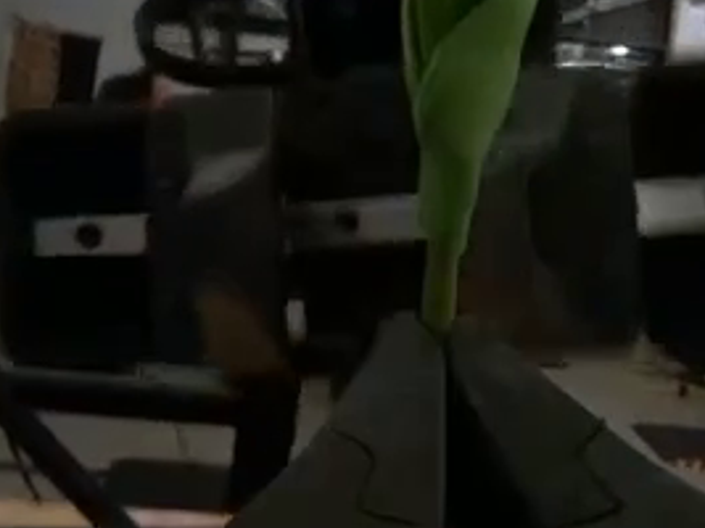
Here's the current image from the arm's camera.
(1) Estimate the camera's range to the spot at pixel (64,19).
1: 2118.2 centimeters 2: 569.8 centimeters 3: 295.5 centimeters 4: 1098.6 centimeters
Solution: 2
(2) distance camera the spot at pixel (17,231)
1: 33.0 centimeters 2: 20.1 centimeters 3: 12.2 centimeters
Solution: 2
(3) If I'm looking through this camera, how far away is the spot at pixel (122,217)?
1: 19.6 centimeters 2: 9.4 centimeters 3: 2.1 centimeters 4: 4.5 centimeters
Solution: 1
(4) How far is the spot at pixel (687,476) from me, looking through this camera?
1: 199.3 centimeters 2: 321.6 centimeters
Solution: 2
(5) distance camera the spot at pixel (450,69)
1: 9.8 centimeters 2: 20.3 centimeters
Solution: 1
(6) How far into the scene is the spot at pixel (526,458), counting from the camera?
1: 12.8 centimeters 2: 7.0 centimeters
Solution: 2
